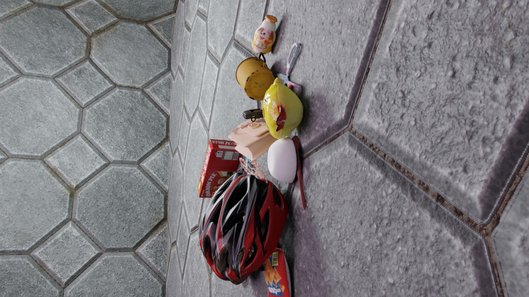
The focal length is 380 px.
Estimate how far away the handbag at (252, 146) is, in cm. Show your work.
Opposite edges: (238, 125), (267, 151)
Real size ≈ 11.2 cm
Size in the image = √((267 − 238)² + (151 − 125)²) = 39 px
Depth = focal length × real size ÷ size in the image = 380 × 11.2 ÷ 39 = 109.1 cm
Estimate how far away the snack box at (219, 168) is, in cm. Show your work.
Opposite edges: (224, 140), (209, 197)
Real size ≈ 21.9 cm
Size in the image = √((224 − 209)² + (197 − 140)²) = 59 px
Depth = focal length × real size ÷ size in the image = 380 × 21.9 ÷ 59 = 141.1 cm
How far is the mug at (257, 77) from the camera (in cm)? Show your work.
Opposite edges: (242, 61), (263, 99)
Real size ≈ 12.6 cm
Size in the image = √((263 − 242)² + (99 − 61)²) = 43 px
Depth = focal length × real size ÷ size in the image = 380 × 12.6 ÷ 43 = 111.3 cm
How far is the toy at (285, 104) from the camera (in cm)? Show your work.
Opposite edges: (278, 77), (278, 139)
Real size ≈ 15.3 cm
Size in the image = 139 − 77 = 62 px
Depth = focal length × real size ÷ size in the image = 380 × 15.3 ÷ 62 = 93.8 cm
